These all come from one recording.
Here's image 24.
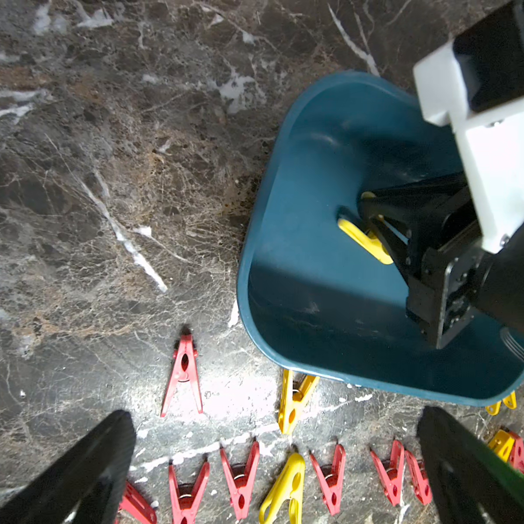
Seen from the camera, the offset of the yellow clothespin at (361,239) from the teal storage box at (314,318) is 1.5 in right, 2.4 in up and 0.3 in back.
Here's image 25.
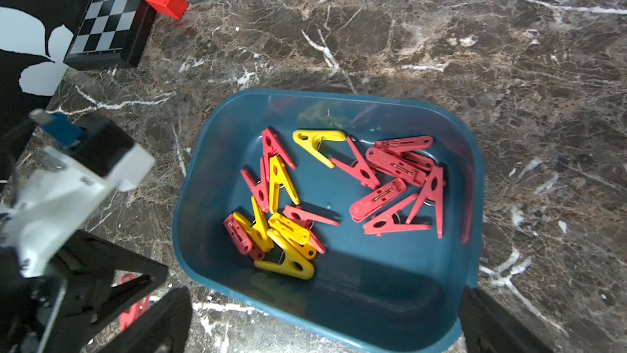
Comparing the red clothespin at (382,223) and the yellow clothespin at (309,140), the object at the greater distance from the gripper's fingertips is the yellow clothespin.
